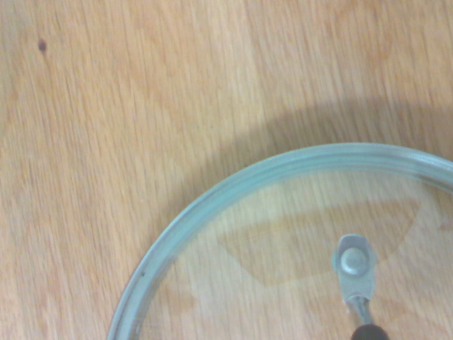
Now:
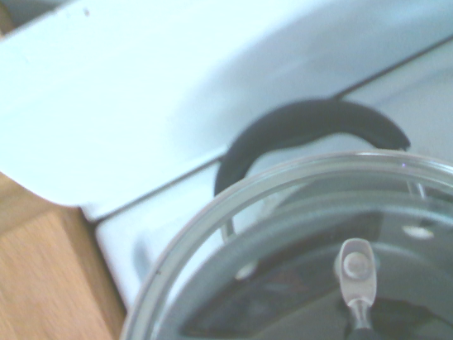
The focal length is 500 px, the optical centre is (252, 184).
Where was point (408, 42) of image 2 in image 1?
out of view
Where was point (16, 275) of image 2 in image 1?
out of view
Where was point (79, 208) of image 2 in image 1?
out of view
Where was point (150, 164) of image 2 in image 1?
out of view
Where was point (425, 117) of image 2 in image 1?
out of view
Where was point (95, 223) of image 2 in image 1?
out of view
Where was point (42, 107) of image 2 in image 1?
out of view
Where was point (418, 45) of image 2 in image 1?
out of view
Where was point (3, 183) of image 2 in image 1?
out of view
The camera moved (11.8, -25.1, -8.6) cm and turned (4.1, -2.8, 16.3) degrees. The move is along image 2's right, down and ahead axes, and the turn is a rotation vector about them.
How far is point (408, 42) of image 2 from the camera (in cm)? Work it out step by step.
Same point in image 1: out of view, so can't triangulate
Depth by eye ≈ 30.4 cm
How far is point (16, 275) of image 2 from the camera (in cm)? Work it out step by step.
Same point in image 1: out of view, so can't triangulate
Depth by eye ≈ 32.8 cm
